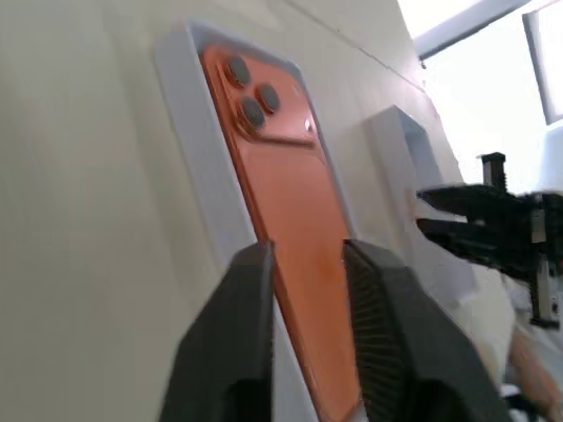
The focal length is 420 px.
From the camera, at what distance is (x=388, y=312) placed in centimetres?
6.8

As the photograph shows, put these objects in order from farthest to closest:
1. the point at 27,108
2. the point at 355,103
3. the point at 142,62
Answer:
the point at 355,103 > the point at 142,62 > the point at 27,108

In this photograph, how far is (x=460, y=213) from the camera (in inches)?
10.37

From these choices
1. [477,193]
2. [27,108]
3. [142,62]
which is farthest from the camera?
[477,193]

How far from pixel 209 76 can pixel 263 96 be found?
32 mm

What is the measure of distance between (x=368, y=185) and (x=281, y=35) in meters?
0.138

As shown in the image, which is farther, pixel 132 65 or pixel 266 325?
pixel 132 65

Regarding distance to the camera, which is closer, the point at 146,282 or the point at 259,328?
the point at 259,328

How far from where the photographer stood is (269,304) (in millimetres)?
72

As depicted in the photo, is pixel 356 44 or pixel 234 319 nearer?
pixel 234 319

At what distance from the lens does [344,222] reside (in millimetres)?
244

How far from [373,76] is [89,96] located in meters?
0.393

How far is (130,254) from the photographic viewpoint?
0.445 ft

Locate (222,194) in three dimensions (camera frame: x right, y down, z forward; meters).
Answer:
(-0.022, -0.006, 0.158)

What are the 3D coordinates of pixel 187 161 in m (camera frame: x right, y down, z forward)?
(-0.039, -0.020, 0.172)

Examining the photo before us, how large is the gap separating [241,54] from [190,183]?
0.224 feet

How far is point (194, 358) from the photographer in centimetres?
6.4

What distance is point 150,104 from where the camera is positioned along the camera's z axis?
0.168 metres

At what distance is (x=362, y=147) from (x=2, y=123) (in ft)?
0.975

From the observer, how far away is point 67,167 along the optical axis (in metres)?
0.127

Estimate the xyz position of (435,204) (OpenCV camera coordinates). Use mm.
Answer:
(97, -4, 263)

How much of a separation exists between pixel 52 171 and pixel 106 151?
23mm

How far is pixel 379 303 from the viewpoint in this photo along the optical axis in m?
0.073
